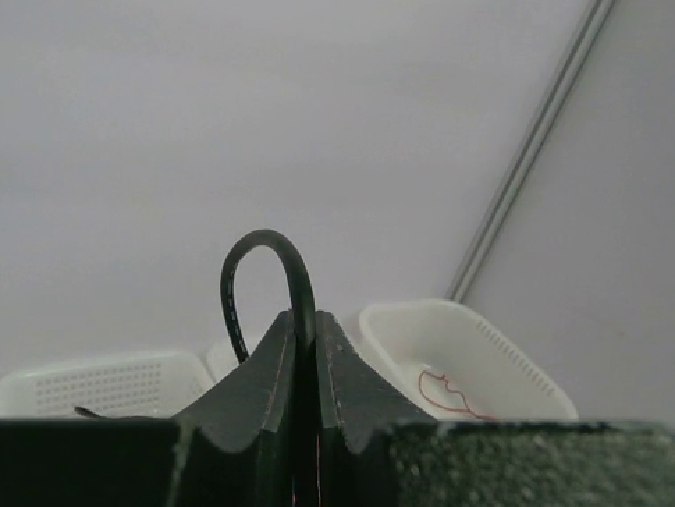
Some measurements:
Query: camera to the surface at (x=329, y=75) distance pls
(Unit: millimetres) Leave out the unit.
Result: 675
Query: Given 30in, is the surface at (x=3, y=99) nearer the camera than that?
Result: Yes
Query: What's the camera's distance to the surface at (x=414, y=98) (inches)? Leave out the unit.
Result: 30.2
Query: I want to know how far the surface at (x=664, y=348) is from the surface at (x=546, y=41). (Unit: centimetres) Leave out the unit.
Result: 48.8
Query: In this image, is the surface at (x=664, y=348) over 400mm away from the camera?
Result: Yes
